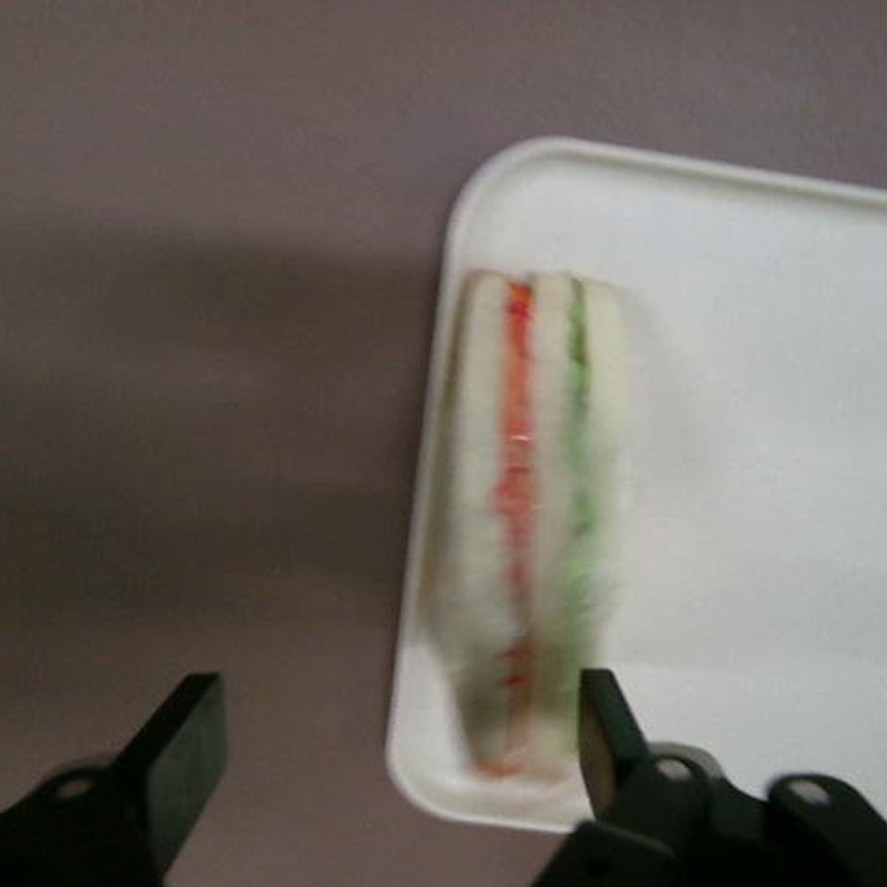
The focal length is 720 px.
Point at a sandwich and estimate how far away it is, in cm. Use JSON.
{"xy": [525, 536], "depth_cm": 17.6}
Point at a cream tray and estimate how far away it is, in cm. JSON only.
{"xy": [823, 461], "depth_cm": 26.2}
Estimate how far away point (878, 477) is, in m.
0.264
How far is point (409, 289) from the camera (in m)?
0.246
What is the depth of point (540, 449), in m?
0.178
